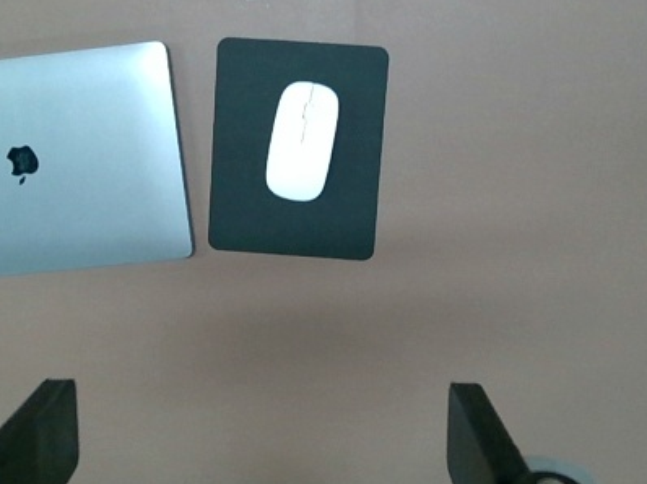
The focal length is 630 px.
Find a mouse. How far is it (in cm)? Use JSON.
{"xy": [308, 104], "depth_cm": 60.0}
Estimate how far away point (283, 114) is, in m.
0.602
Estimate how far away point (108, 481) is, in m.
0.657
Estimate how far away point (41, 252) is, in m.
0.621
